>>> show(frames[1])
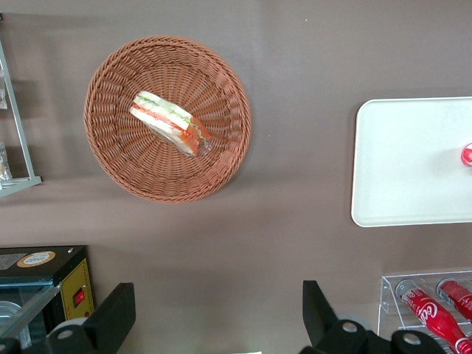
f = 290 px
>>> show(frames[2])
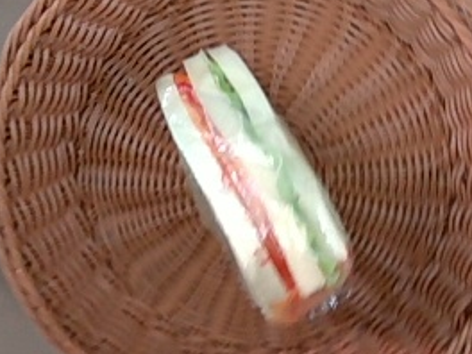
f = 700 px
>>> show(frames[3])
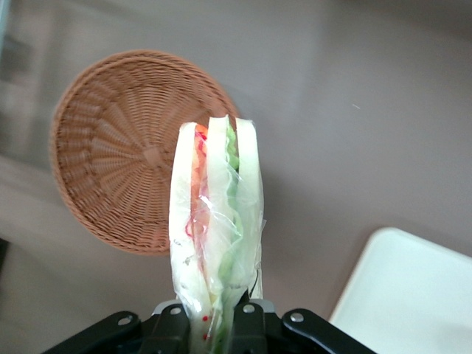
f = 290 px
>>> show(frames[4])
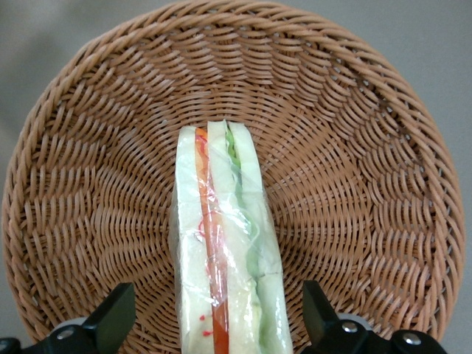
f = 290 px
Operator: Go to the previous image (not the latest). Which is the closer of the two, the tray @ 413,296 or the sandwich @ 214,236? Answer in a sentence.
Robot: That's the sandwich.
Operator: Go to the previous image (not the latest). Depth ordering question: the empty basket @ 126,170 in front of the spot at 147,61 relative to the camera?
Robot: No.
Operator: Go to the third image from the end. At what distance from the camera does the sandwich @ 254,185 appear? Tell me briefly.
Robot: Looks like 32.0 cm.
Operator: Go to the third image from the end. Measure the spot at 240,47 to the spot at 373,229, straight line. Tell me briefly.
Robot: Straight line: 12.9 cm.
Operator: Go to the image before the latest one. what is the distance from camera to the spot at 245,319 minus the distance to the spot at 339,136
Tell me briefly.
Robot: About -32.5 cm.
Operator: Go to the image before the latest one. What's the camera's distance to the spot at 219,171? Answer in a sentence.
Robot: I'd say 14.3 cm.
